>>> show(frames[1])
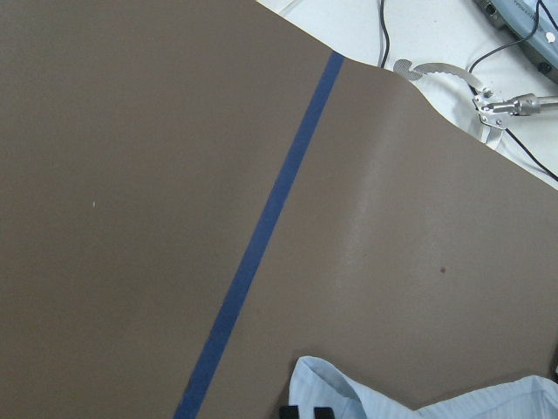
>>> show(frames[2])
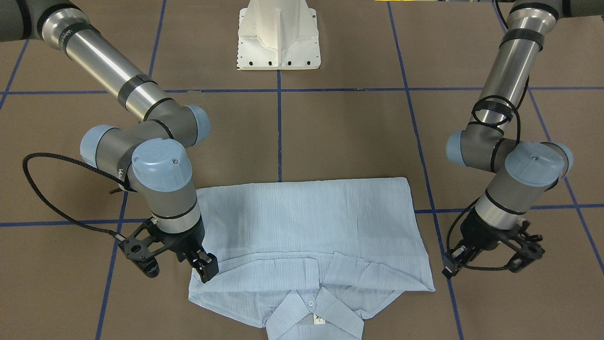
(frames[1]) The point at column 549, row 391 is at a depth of 26.3 cm.
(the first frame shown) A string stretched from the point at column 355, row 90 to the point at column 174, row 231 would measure 16.4 cm.
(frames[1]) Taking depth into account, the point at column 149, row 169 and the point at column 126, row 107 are 3.9 cm apart.
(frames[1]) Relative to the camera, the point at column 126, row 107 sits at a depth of 22.7 cm.
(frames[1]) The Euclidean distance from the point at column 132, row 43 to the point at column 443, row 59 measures 39.7 cm.
